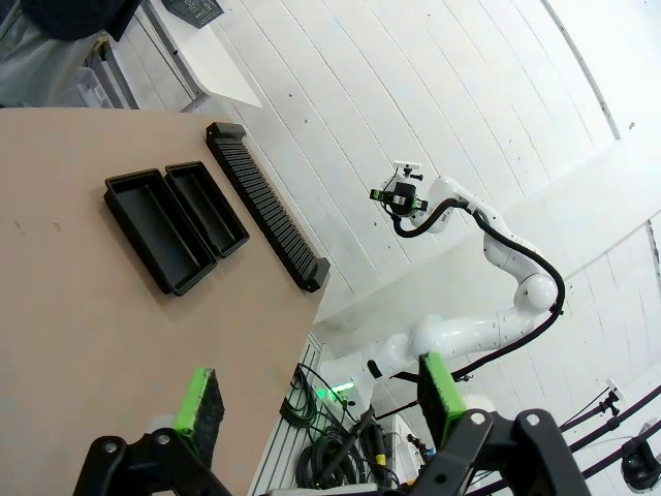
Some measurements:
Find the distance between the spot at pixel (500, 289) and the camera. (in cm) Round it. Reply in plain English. The range from the camera to the spot at pixel (500, 289) is 189cm.
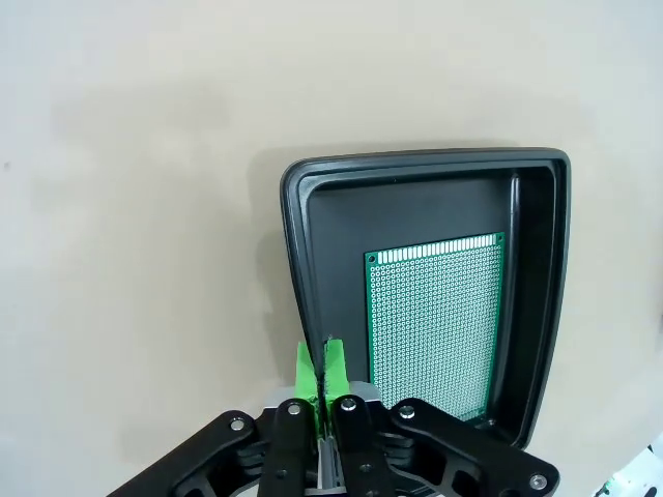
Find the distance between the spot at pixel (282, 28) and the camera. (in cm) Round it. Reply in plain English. The range from the camera to the spot at pixel (282, 28) is 13cm.
